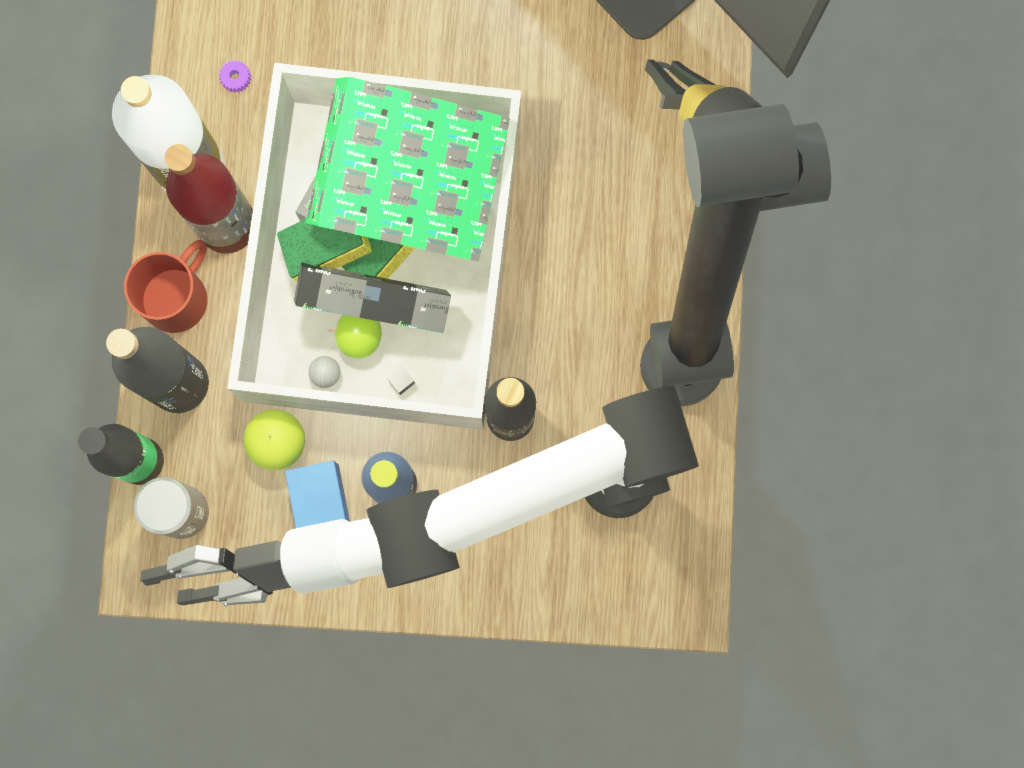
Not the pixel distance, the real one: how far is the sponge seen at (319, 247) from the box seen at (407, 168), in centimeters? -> 15 cm.
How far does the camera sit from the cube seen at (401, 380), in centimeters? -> 199 cm.
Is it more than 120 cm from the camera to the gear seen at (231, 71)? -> Yep.
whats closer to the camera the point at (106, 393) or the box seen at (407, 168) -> The box seen at (407, 168).
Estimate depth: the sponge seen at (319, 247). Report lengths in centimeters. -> 193 cm.
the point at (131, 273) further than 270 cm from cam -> Nope.
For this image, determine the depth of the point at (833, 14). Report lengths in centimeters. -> 288 cm.
